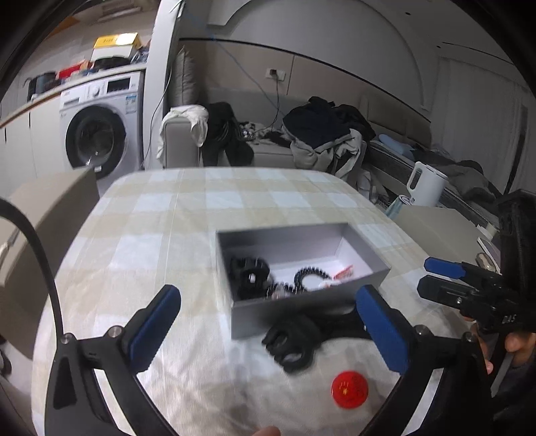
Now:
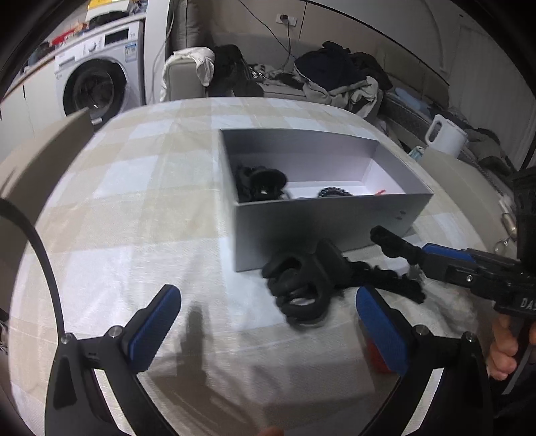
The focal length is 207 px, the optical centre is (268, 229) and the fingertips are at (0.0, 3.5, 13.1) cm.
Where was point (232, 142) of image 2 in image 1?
[226, 241]
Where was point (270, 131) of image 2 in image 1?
[258, 230]
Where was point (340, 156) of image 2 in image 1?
[315, 239]
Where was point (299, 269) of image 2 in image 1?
[287, 336]
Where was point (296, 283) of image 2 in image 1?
[288, 347]
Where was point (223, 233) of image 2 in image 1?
[222, 311]
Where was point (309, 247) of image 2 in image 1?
[292, 320]
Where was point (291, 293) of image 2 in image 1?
[285, 354]
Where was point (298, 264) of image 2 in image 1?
[286, 334]
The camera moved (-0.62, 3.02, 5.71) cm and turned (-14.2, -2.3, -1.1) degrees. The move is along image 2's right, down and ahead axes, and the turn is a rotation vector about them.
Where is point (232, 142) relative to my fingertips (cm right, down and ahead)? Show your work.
Match in image 1: (226, 241)
Lens distortion: too large to triangulate
Depth by eye: about 16.5 cm
Right of the camera: about -3.1 cm
Down from the camera: about -7.5 cm
Offset = (right, down, depth) - fingertips = (-3.1, -7.5, 16.5) - (0.0, 3.5, 13.1) = (-3.1, -11.0, 3.4) cm
Between the fingers? no
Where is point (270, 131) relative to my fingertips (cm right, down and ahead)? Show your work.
Match in image 1: (258, 230)
Lens distortion: too large to triangulate
Depth by eye: about 16.8 cm
Right of the camera: about 0.2 cm
Down from the camera: about -8.6 cm
Offset = (right, down, depth) - fingertips = (0.2, -8.6, 16.8) - (0.0, 3.5, 13.1) = (0.2, -12.1, 3.7) cm
Between the fingers? no
